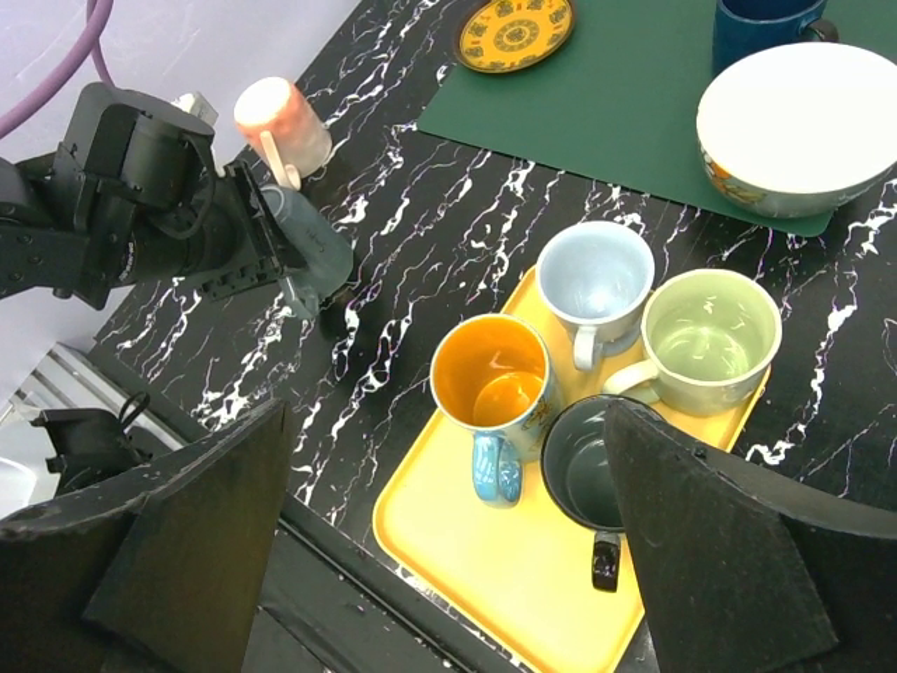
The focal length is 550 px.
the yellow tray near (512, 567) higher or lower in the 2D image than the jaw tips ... lower
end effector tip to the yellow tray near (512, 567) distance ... 321 millimetres
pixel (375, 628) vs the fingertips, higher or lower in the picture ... lower
